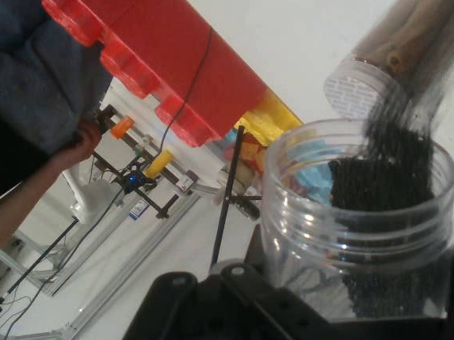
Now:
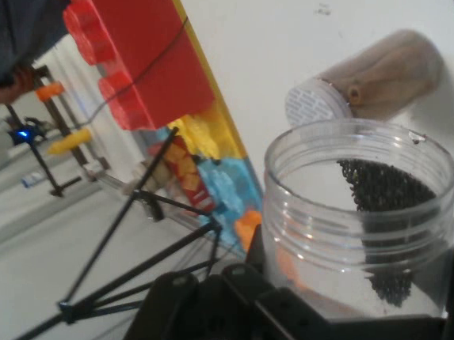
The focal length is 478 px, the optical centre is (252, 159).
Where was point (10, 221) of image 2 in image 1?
[133, 251]
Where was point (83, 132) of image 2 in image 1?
[164, 153]
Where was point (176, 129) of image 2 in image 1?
[241, 127]
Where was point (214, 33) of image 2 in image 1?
[239, 31]
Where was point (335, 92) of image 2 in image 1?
[373, 69]
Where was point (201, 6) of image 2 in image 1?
[217, 10]
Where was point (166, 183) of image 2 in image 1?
[252, 181]
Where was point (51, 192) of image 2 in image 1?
[158, 216]
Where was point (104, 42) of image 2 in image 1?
[145, 73]
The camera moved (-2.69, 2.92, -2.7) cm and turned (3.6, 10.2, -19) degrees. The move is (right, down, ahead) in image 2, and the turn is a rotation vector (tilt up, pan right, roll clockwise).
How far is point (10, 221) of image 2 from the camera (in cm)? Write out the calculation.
Match in image 1: (133, 251)
Lens distortion: small
Corrected for the turn = (133, 251) rotated by (-3.6, -10.2, 19) degrees = (5, 227)
Shift in y = 227 - 221 = 6 px, too small to triangulate
Estimated depth ~ 258.8 cm
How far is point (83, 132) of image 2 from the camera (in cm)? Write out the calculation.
Match in image 1: (164, 153)
Lens distortion: small
Corrected for the turn = (164, 153) rotated by (-3.6, -10.2, 19) degrees = (76, 139)
Shift in x = 76 - 83 = -7 px, too small to triangulate
Estimated depth ~ 196.9 cm
